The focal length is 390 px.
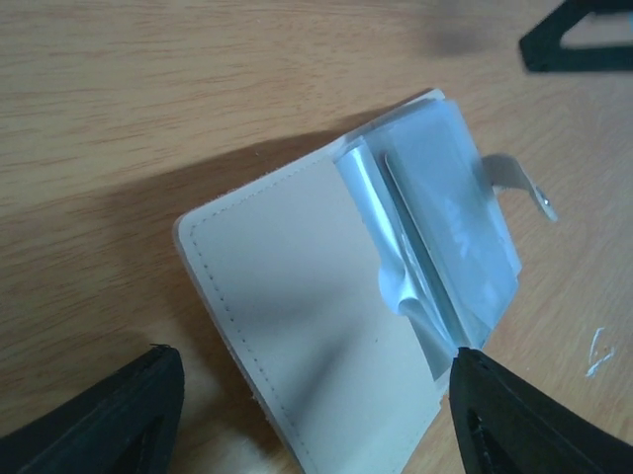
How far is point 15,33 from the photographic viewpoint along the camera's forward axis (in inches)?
3.59

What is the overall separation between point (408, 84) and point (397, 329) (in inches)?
4.50

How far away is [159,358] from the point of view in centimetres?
8.6

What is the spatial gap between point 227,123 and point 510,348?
0.170 m

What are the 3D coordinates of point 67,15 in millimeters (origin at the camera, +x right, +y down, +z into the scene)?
(-63, -56, 98)

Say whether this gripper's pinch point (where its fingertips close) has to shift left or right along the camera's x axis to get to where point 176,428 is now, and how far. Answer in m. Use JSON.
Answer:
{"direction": "left", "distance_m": 0.035}

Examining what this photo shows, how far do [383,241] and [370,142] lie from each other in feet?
0.116

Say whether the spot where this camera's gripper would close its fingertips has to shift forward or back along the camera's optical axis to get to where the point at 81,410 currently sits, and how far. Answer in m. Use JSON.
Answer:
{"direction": "back", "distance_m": 0.033}

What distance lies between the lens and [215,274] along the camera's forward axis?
0.089 m

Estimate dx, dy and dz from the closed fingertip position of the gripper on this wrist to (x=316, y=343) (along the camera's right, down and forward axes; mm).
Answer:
(0, -4, 11)

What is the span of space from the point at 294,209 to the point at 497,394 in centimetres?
6.5

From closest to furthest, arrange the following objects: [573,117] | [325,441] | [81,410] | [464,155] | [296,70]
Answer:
[81,410] < [325,441] < [296,70] < [464,155] < [573,117]

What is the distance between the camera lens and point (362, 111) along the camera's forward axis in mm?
157

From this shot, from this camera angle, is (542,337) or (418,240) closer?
(418,240)

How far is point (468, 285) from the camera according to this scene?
0.154m

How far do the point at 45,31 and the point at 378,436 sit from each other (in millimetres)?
143

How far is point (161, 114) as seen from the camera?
108 mm

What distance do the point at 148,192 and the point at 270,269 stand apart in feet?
0.127

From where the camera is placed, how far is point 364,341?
0.387 feet

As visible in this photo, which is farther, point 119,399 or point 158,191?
point 158,191

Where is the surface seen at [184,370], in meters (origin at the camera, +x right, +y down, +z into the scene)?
(-0.034, 0.036, 0.100)

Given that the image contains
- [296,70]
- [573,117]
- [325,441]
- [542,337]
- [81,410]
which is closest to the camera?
[81,410]

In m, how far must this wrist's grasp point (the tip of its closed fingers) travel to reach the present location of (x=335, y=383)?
0.017

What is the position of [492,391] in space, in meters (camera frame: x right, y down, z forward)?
(0.035, 0.031, 0.076)

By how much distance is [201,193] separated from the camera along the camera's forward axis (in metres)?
0.111

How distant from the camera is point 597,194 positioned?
29.9 cm
